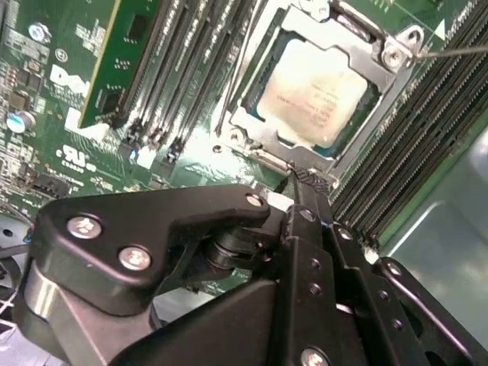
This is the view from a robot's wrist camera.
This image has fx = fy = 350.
[request] What's the chip near column 310, row 98's width?
[A] 3 centimetres
[B] 4 centimetres
[reply] [B] 4 centimetres
